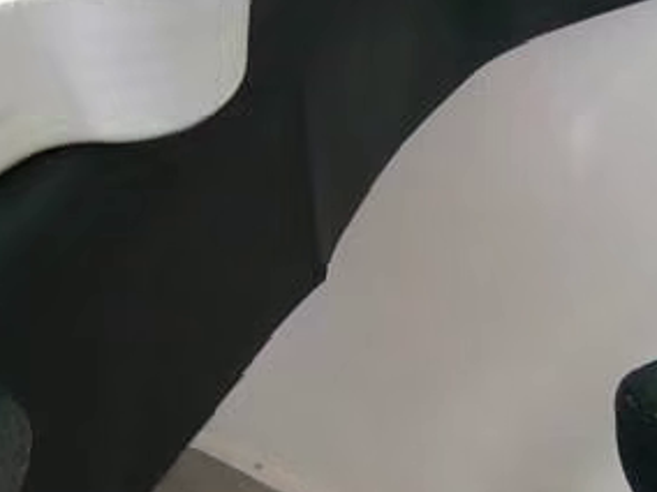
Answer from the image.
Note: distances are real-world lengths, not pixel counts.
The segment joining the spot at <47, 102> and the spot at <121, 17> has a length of 3 cm.
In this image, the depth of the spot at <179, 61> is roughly 23 cm.
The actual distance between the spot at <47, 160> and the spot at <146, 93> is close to 3 cm.
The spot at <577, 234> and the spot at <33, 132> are 40 cm apart.
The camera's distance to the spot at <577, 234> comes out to 56 cm.
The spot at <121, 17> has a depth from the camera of 21 cm.
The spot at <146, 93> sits 23 cm from the camera.
